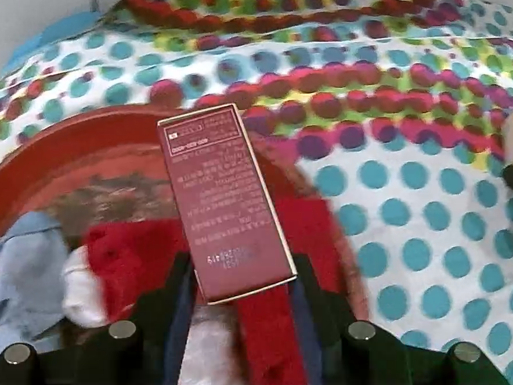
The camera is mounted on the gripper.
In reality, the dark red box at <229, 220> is 3 cm wide.
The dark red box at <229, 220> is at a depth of 11 cm.
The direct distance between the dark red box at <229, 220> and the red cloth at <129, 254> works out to 9 cm.
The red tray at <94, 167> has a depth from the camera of 29 cm.
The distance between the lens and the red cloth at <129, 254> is 17 cm.
